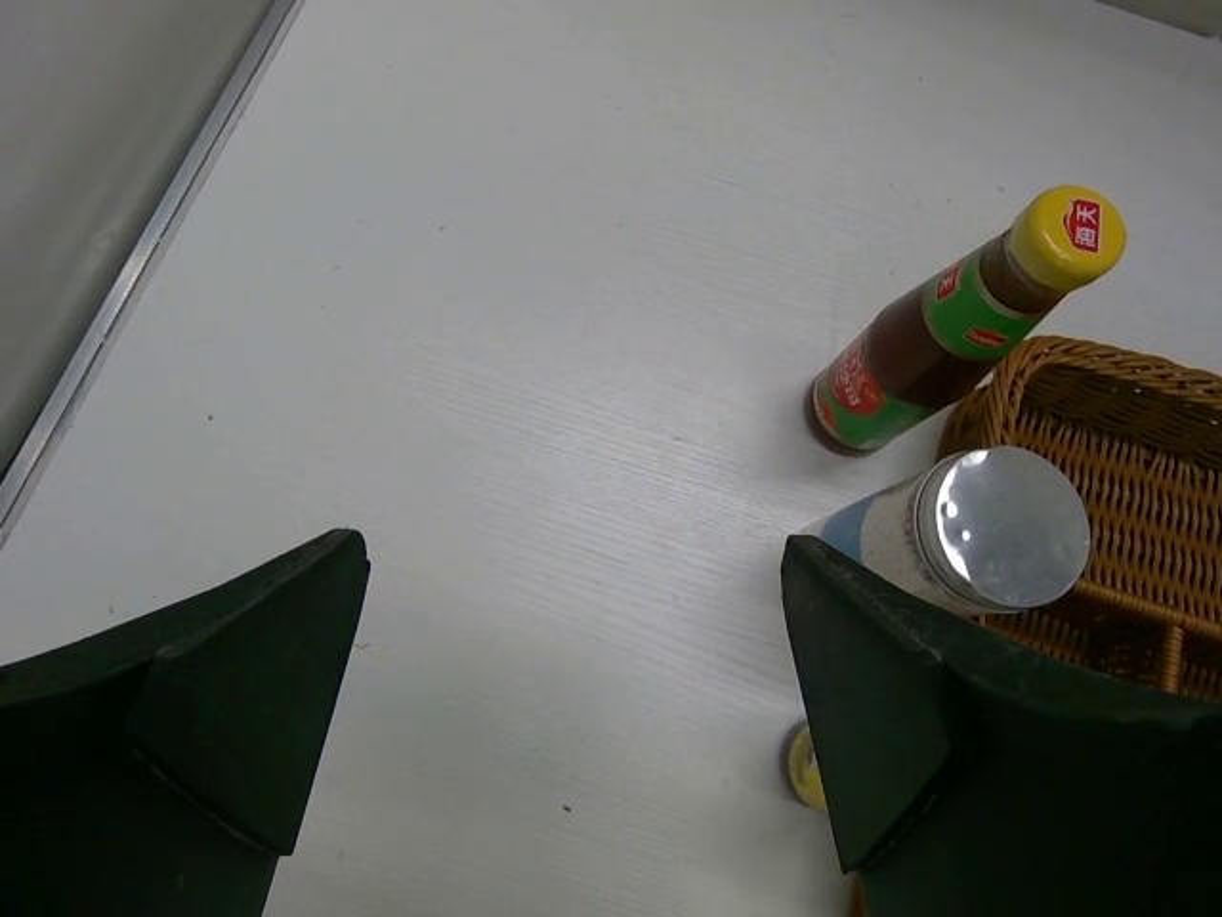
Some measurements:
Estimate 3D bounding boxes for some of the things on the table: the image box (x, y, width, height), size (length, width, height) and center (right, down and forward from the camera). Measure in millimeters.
1. sauce bottle with yellow cap: [806, 185, 321, 270], [44, 42, 190], [136, -41, 330] mm

